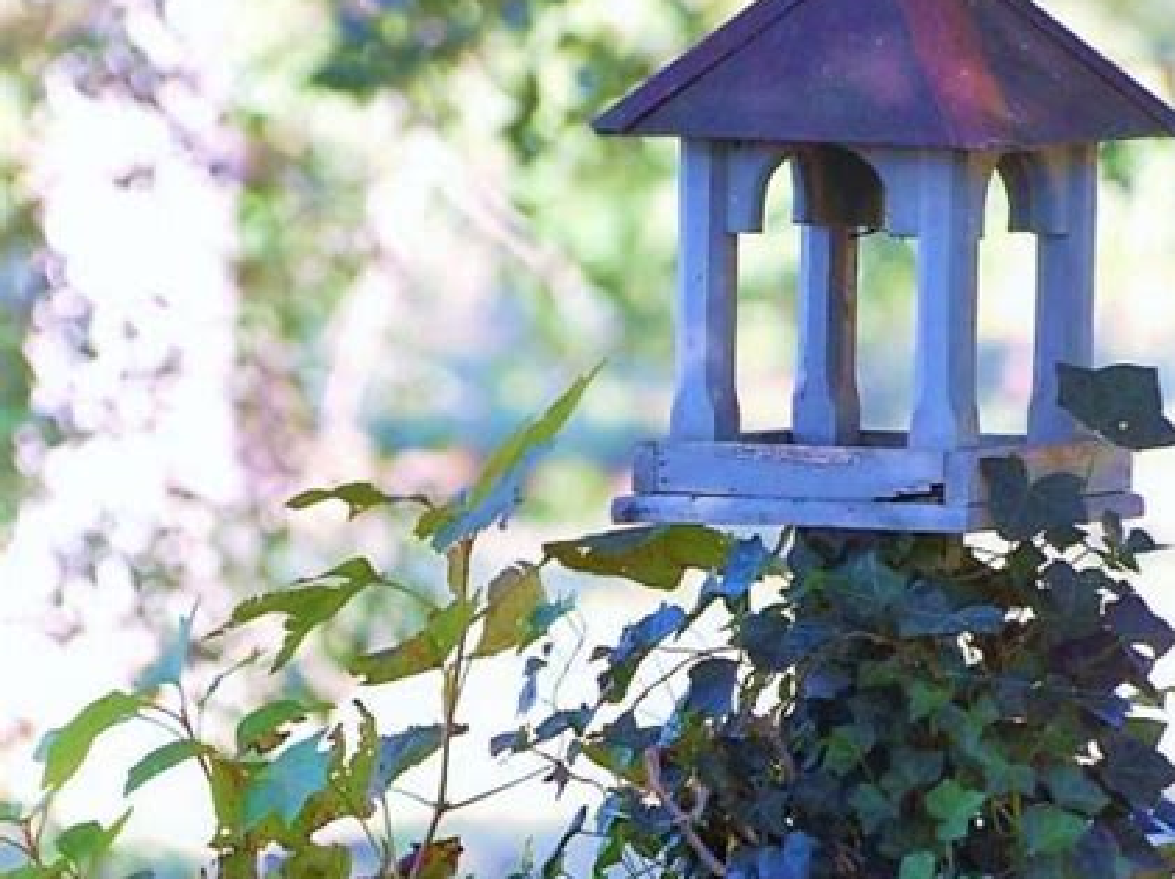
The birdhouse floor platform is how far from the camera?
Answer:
The distance between the lens and the birdhouse floor platform is 8.6 feet.
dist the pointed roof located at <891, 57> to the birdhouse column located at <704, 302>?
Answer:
The distance of the pointed roof located at <891, 57> from the birdhouse column located at <704, 302> is about 0.7 feet.
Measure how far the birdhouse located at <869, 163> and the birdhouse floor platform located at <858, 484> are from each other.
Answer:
Measured in 3D, the distance from the birdhouse located at <869, 163> to the birdhouse floor platform located at <858, 484> is 0.6 feet.
